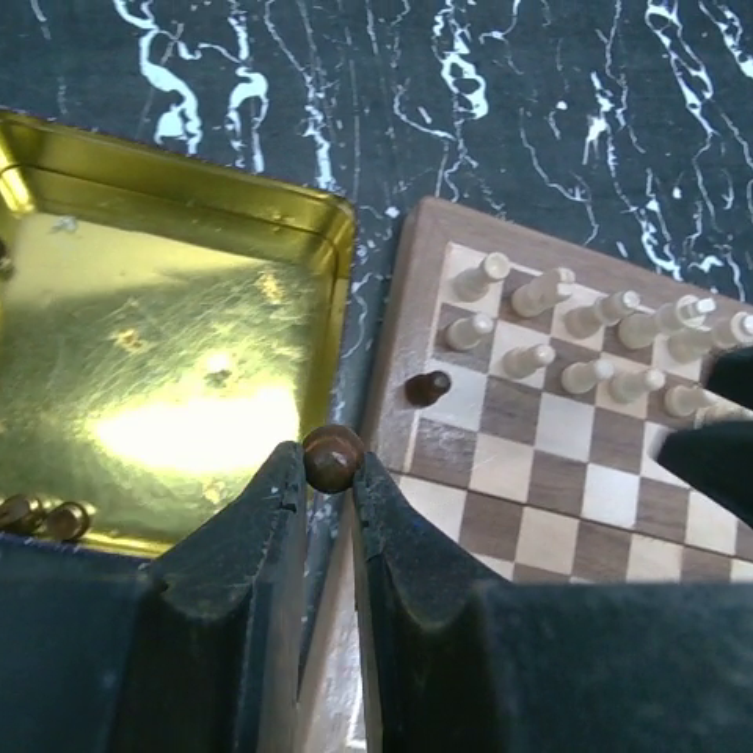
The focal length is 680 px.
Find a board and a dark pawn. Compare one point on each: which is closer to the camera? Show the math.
Board: pixel (520, 461), depth: about 33.2 cm
Dark pawn: pixel (334, 447), depth: about 14.8 cm
Comparison: 14.8 < 33.2
Closer: dark pawn
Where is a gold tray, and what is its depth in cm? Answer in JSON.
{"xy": [104, 383], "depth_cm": 31.3}
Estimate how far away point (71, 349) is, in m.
0.312
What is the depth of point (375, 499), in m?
0.110
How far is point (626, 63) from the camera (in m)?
0.427
